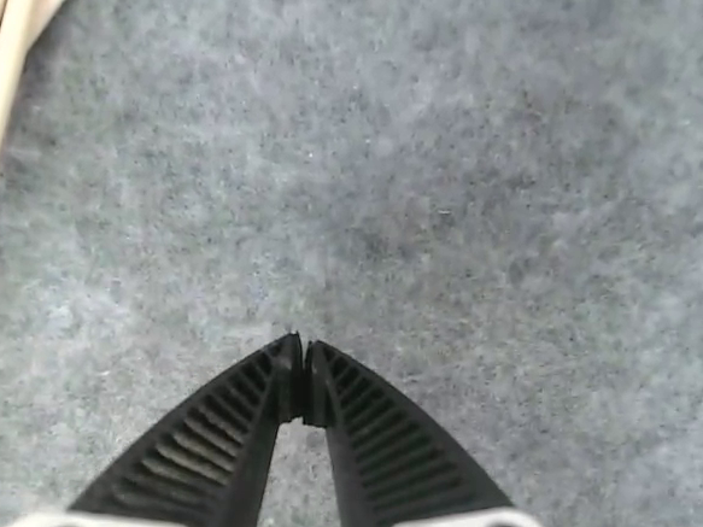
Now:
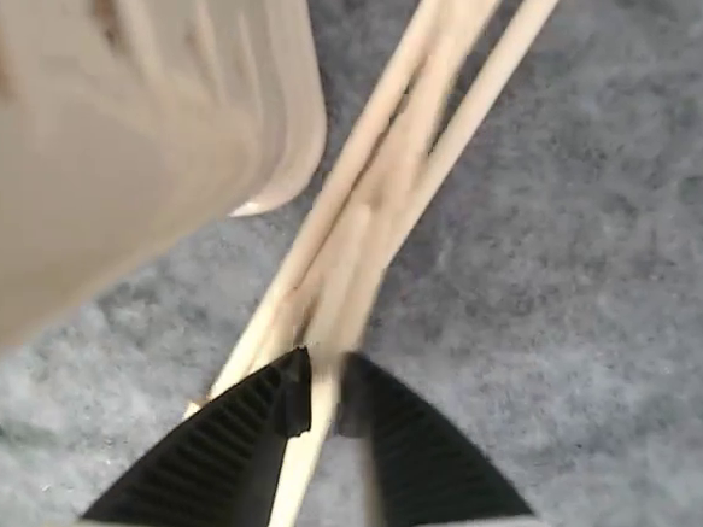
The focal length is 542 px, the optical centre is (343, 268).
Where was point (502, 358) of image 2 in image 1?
[175, 132]
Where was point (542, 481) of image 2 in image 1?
[211, 267]
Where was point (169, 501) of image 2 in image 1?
on the gripper
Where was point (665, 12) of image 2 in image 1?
out of view
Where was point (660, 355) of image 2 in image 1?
[313, 140]
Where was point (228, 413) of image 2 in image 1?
on the gripper
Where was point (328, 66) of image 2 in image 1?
out of view
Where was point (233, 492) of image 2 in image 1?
on the gripper
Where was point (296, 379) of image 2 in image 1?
on the gripper
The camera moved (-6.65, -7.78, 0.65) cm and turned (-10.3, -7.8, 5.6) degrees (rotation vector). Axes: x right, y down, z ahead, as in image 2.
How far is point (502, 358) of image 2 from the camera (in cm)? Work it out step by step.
Match in image 1: (175, 132)
Lens distortion: small
Corrected for the turn = (175, 132) rotated by (10.3, 7.8, -5.6) degrees = (228, 44)
Parallax in y = 44 - 358 = -314 px
Pixels from centre = 44 - 268 = -224 px
Depth = (focal length · move down - pixels from centre · move ahead) / parallax = (542 · (-7.78) - (-224) · 0.65) / (-314) = (-4216.76 - (-145.6)) / (-314) = -4071.16 / (-314) = 13.0 cm
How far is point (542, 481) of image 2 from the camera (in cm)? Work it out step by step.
Match in image 1: (211, 267)
Lens distortion: small
Corrected for the turn = (211, 267) rotated by (10.3, 7.8, -5.6) degrees = (282, 179)
Parallax in y = 179 - 481 = -302 px
Pixels from centre = 179 - 268 = -89 px
Depth = (focal length · move down - pixels from centre · move ahead) / parallax = (542 · (-7.78) - (-89) · 0.65) / (-302) = (-4216.76 - (-57.85)) / (-302) = -4158.91 / (-302) = 13.8 cm
